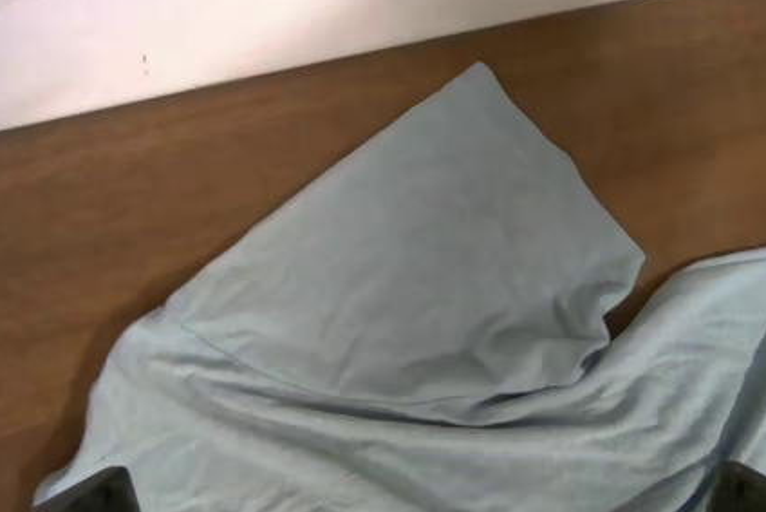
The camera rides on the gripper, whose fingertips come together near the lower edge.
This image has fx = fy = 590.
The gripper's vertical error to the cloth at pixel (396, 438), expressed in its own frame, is 13.4 centimeters down.
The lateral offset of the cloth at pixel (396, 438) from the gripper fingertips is 1.6 centimeters left.
